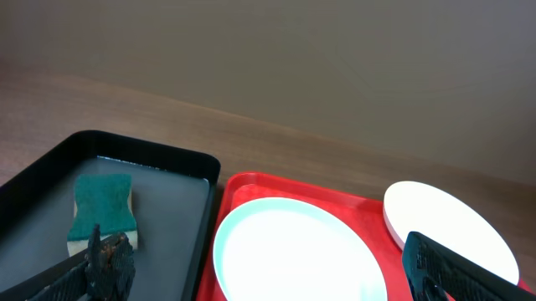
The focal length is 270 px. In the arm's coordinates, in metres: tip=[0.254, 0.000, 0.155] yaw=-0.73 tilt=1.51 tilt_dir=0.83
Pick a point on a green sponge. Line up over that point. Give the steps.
Green sponge: at (103, 206)
Going straight down, the gripper lands: below the picture
Gap right in the picture ≈ -0.128 m
Gap up in the picture ≈ 0.134 m
Picture right, in the arm's axes = (cos(yaw), sin(yaw)) = (cos(-0.73), sin(-0.73)) = (0.745, -0.667)
Picture up, in the arm's axes = (-sin(yaw), cos(yaw)) = (0.667, 0.745)
Move = gap right × picture right + gap up × picture up = -0.128 × (0.745, -0.667) + 0.134 × (0.667, 0.745) = (-0.006, 0.185) m
New position = tip + move = (0.254, 0.000) + (-0.006, 0.185) = (0.248, 0.185) m
Length of the move = √((-0.006)² + 0.185²) = 0.185 m
Already lined up (within 0.02 m)? 0.185 ≥ 0.02, so no
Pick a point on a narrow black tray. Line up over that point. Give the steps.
Narrow black tray: at (176, 172)
Going straight down, the gripper lands: below the picture
Gap right in the picture ≈ -0.088 m
Gap up in the picture ≈ 0.244 m
Picture right, in the arm's axes = (cos(yaw), sin(yaw)) = (cos(-0.73), sin(-0.73)) = (0.745, -0.667)
Picture up, in the arm's axes = (-sin(yaw), cos(yaw)) = (0.667, 0.745)
Move = gap right × picture right + gap up × picture up = -0.088 × (0.745, -0.667) + 0.244 × (0.667, 0.745) = (0.097, 0.240) m
New position = tip + move = (0.254, 0.000) + (0.097, 0.240) = (0.351, 0.240) m
Length of the move = √(0.097² + 0.240²) = 0.259 m
Already lined up (within 0.02 m)? 0.259 ≥ 0.02, so no
